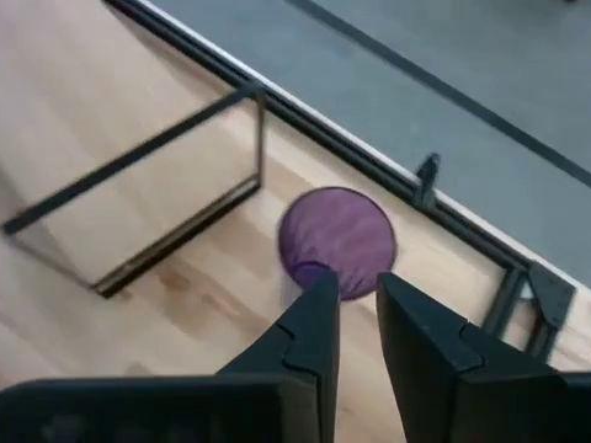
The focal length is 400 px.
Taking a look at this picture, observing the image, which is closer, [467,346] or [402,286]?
[467,346]

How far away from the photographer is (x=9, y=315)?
40.9 cm

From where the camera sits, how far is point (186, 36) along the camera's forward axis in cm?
55.5

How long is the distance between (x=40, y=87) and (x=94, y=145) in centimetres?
9.9

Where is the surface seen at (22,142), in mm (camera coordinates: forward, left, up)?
(433, 279, 82)

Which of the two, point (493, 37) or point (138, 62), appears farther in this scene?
point (493, 37)

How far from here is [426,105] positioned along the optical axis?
1.79 meters

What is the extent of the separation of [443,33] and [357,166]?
6.054 ft

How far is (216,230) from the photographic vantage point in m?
0.46

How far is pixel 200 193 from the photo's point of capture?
42.8cm

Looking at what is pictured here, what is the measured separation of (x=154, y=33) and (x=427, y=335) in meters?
0.60

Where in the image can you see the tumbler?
(336, 241)

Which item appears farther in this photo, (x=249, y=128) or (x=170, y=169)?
(x=249, y=128)

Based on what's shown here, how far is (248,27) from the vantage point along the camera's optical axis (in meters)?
1.86

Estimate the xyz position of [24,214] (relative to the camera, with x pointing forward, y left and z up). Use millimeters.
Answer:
(259, 166, 4)

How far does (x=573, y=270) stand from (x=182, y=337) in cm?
166.3

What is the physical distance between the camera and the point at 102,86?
0.47m

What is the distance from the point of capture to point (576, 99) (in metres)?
1.91
